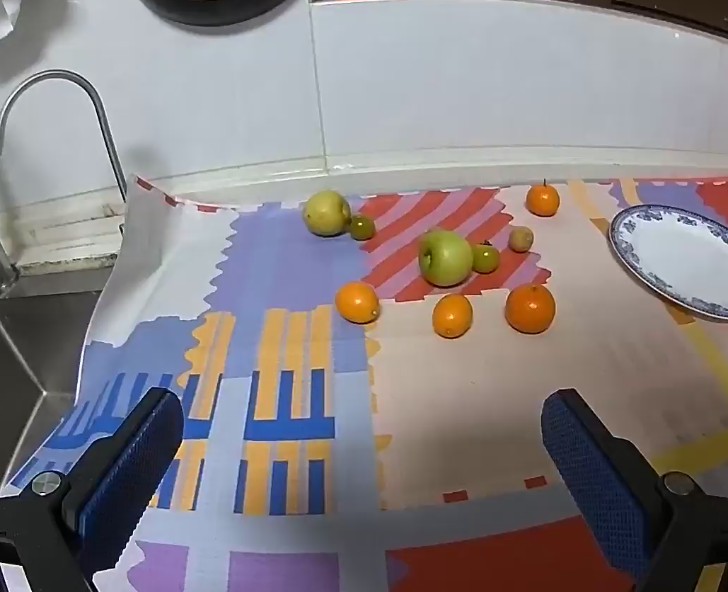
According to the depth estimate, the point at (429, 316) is 36.0 centimeters from the camera.
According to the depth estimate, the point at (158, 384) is 31.4 centimeters from the camera.
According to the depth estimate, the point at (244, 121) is 46.8 centimeters from the camera.
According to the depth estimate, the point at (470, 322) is 33.5 centimeters from the camera.
